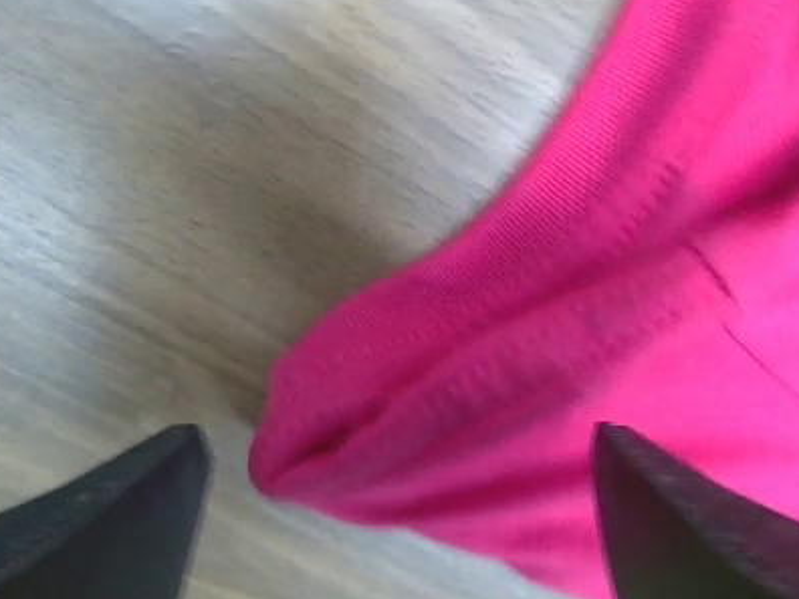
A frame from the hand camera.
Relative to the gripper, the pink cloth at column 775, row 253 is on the right.
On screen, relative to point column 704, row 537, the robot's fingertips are higher.
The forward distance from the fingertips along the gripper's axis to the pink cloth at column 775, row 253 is 4 centimetres.
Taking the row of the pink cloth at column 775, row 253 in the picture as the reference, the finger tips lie below it.
